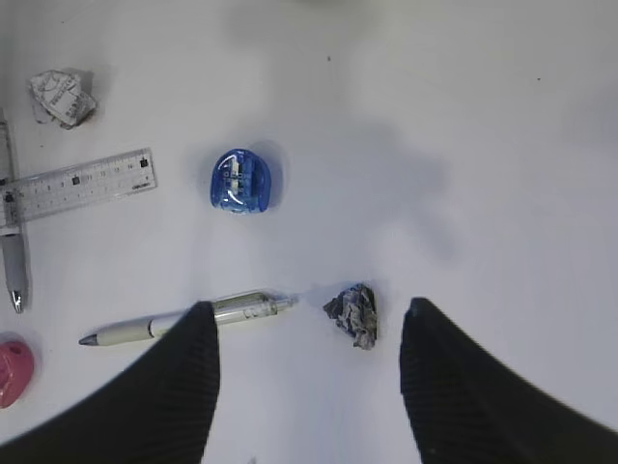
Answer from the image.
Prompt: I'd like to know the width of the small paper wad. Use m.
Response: 0.030

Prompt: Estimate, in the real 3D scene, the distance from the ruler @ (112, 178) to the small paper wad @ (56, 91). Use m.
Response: 0.067

